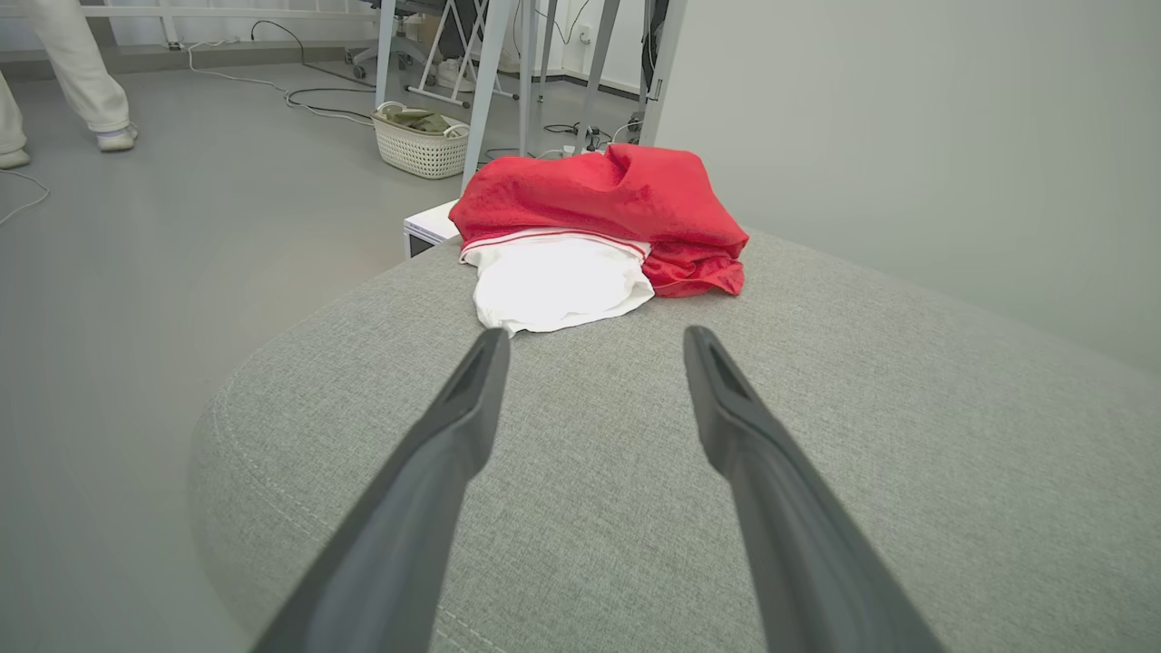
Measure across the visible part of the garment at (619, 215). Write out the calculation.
Actual size ≈ 24.2 cm
Endpoints: (465, 191), (747, 235)
Apparent size = √((747 − 465)² + (235 − 191)²) = 285 px
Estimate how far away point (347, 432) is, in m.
0.24
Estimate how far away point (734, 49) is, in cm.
65.8
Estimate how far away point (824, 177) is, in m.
0.67
